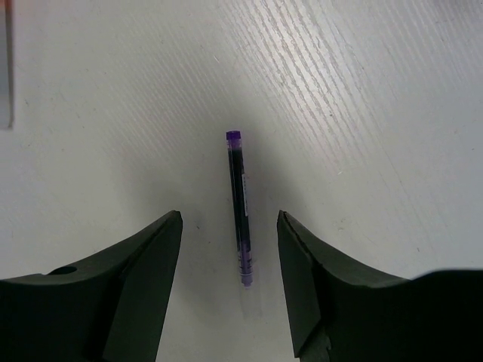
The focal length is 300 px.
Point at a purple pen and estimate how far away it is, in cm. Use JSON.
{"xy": [234, 136], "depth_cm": 19.2}
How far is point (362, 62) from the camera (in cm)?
17.9
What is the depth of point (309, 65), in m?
0.182
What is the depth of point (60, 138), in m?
0.206
